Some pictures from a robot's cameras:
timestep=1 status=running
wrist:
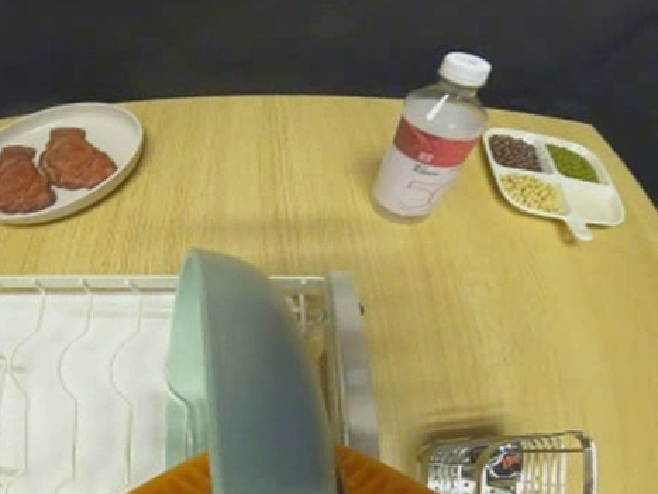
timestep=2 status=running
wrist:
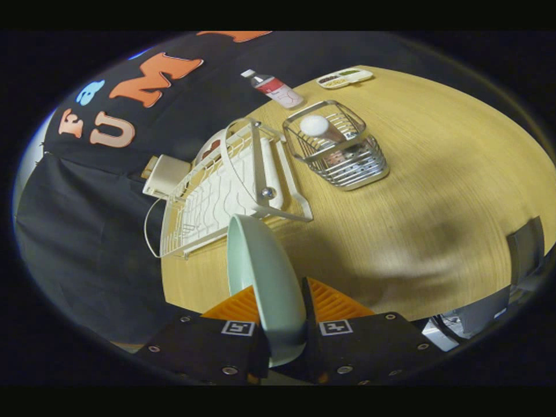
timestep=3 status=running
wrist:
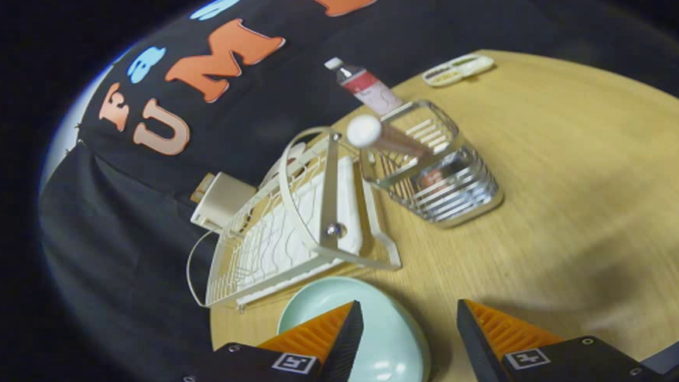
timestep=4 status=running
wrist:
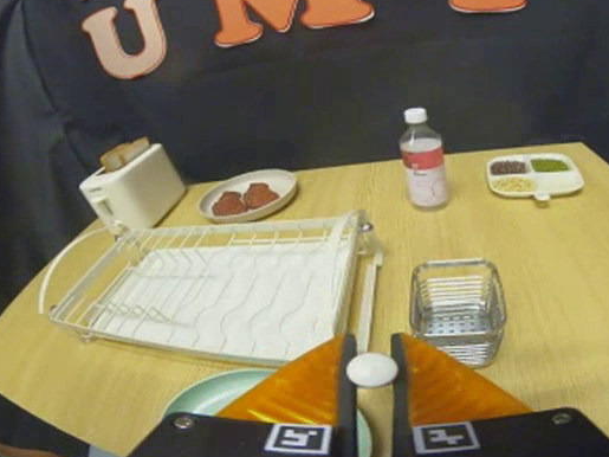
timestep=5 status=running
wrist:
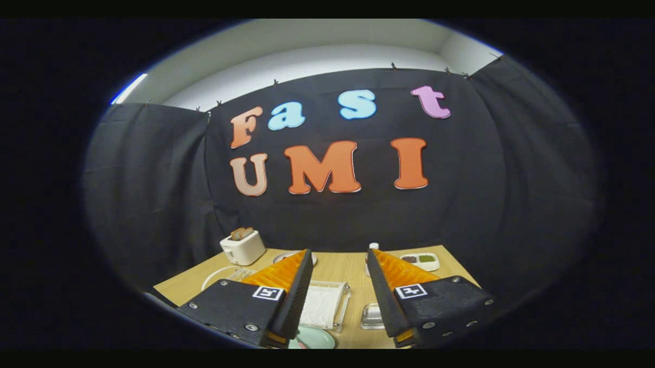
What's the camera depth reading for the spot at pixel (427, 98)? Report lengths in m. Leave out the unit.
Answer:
0.545
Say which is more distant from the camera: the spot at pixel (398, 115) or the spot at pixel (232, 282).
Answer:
spot at pixel (398, 115)
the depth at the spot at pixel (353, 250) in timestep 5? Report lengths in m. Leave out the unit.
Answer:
0.697
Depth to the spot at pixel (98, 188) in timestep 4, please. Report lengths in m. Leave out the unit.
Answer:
0.684
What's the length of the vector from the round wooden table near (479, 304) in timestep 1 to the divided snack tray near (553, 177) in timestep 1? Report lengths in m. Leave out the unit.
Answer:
0.217
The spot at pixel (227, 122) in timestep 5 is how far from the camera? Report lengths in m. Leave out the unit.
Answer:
0.776
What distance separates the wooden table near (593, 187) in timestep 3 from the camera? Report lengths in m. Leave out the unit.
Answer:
0.116
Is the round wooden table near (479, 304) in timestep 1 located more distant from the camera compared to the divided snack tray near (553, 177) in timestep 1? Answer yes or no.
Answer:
No
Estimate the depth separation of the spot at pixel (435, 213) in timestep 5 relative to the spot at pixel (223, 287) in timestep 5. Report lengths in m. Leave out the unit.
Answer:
0.537
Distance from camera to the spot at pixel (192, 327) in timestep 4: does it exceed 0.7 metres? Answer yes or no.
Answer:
No
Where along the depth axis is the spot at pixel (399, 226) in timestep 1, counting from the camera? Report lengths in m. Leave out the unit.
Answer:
0.403
